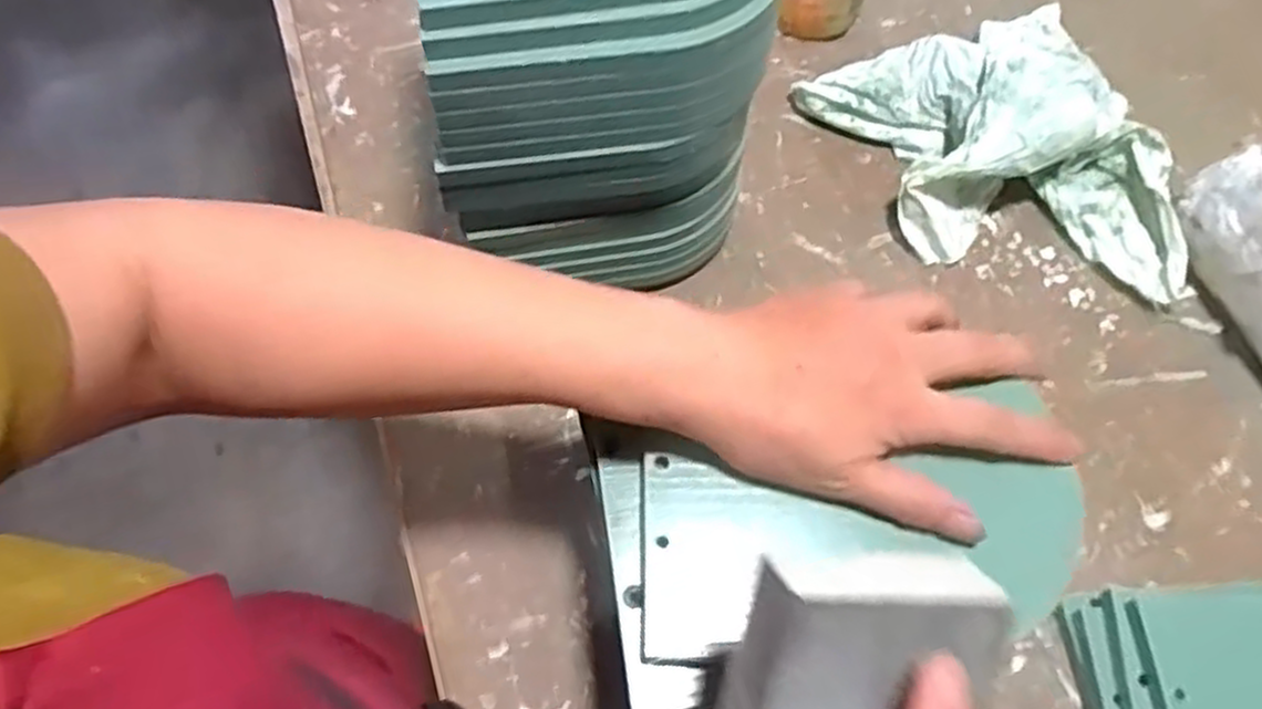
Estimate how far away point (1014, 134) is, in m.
0.503
